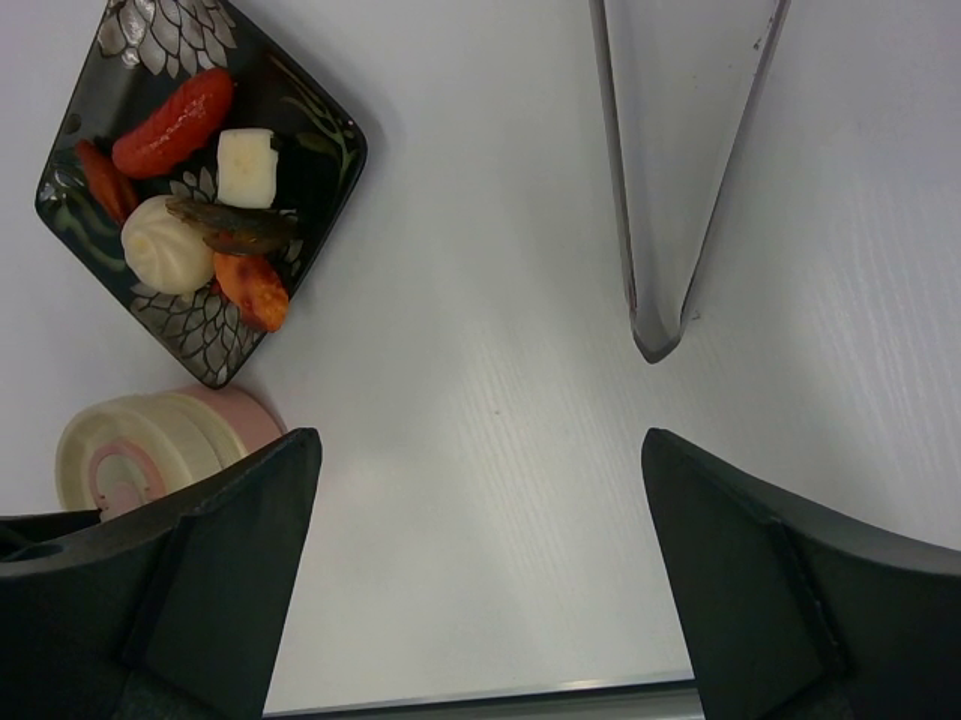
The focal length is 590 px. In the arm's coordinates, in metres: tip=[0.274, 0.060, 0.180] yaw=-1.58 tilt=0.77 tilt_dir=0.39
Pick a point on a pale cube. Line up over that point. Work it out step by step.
Pale cube: at (247, 165)
Going straight down, the gripper lands at: (600, 348)
Offset right in the picture ≈ -0.186 m
Offset up in the picture ≈ 0.098 m
Picture right, in the arm's axes = (cos(yaw), sin(yaw)) = (cos(-1.58), sin(-1.58)) = (-0.009, -1.000)
Picture up, in the arm's axes = (-sin(yaw), cos(yaw)) = (1.000, -0.009)
Move = offset right × picture right + offset up × picture up = -0.186 × (-0.009, -1.000) + 0.098 × (1.000, -0.009) = (0.100, 0.185) m
Target = tip + move = (0.274, 0.060) + (0.100, 0.185) = (0.374, 0.245) m
Length of the move = √(0.100² + 0.185²) = 0.210 m
Lined up already (within 0.02 m)? 0.210 ≥ 0.02, so no
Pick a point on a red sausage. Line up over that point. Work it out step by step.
Red sausage: at (173, 123)
Going straight down, the gripper lands at: (600, 348)
Offset right in the picture ≈ -0.232 m
Offset up in the picture ≈ 0.124 m
Picture right, in the arm's axes = (cos(yaw), sin(yaw)) = (cos(-1.58), sin(-1.58)) = (-0.009, -1.000)
Picture up, in the arm's axes = (-sin(yaw), cos(yaw)) = (1.000, -0.009)
Move = offset right × picture right + offset up × picture up = -0.232 × (-0.009, -1.000) + 0.124 × (1.000, -0.009) = (0.126, 0.231) m
Target = tip + move = (0.274, 0.060) + (0.126, 0.231) = (0.400, 0.291) m
Length of the move = √(0.126² + 0.231²) = 0.263 m
Lined up already (within 0.02 m)? 0.263 ≥ 0.02, so no
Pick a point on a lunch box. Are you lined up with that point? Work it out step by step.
Lunch box: at (152, 443)
Going straight down, the gripper lands at: (600, 348)
Offset right in the picture ≈ -0.239 m
Offset up in the picture ≈ -0.053 m
Picture right, in the arm's axes = (cos(yaw), sin(yaw)) = (cos(-1.58), sin(-1.58)) = (-0.009, -1.000)
Picture up, in the arm's axes = (-sin(yaw), cos(yaw)) = (1.000, -0.009)
Move = offset right × picture right + offset up × picture up = -0.239 × (-0.009, -1.000) + (-0.053) × (1.000, -0.009) = (-0.051, 0.239) m
Target = tip + move = (0.274, 0.060) + (-0.051, 0.239) = (0.223, 0.299) m
Length of the move = √((-0.051)² + 0.239²) = 0.244 m
Lined up (within 0.02 m)? 0.244 ≥ 0.02, so no
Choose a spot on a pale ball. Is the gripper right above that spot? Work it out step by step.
Pale ball: at (165, 245)
Going straight down, the gripper lands at: (600, 348)
Offset right in the picture ≈ -0.242 m
Offset up in the picture ≈ 0.057 m
Picture right, in the arm's axes = (cos(yaw), sin(yaw)) = (cos(-1.58), sin(-1.58)) = (-0.009, -1.000)
Picture up, in the arm's axes = (-sin(yaw), cos(yaw)) = (1.000, -0.009)
Move = offset right × picture right + offset up × picture up = -0.242 × (-0.009, -1.000) + 0.057 × (1.000, -0.009) = (0.059, 0.241) m
Target = tip + move = (0.274, 0.060) + (0.059, 0.241) = (0.333, 0.301) m
Length of the move = √(0.059² + 0.241²) = 0.248 m
Lined up (within 0.02 m)? 0.248 ≥ 0.02, so no
